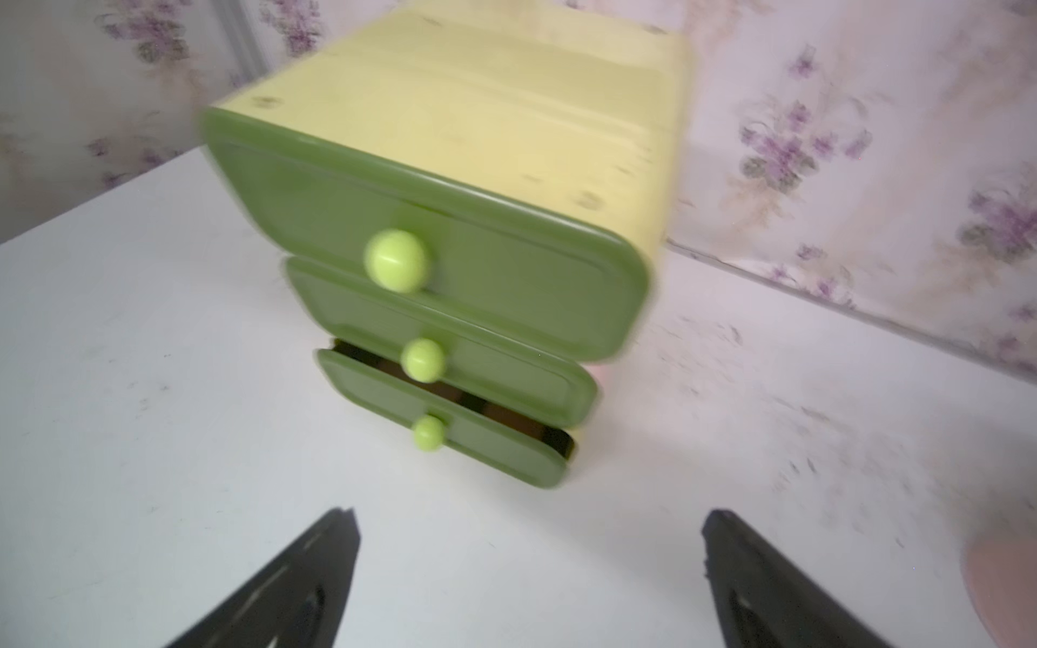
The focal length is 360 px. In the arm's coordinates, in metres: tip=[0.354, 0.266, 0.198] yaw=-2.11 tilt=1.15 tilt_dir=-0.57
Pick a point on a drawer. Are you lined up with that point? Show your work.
Drawer: pixel (541, 385)
Going straight down, the gripper lands at: (503, 596)
Error right in the picture: about 0.016 m
Error up in the picture: about 0.083 m
Picture right, in the arm's axes = (cos(yaw), sin(yaw)) = (cos(-2.11), sin(-2.11)) = (-0.513, -0.858)
Picture up, in the arm's axes = (-sin(yaw), cos(yaw)) = (0.858, -0.513)
Move = error right * picture right + error up * picture up = 0.016 * (-0.513, -0.858) + 0.083 * (0.858, -0.513) = (0.063, -0.056) m
New position = tip + move = (0.354, 0.266) + (0.063, -0.056) = (0.417, 0.210) m
Distance to move = sqrt(0.063^2 + (-0.056)^2) = 0.084 m
Lined up (within 0.02 m)? 0.084 >= 0.02, so no
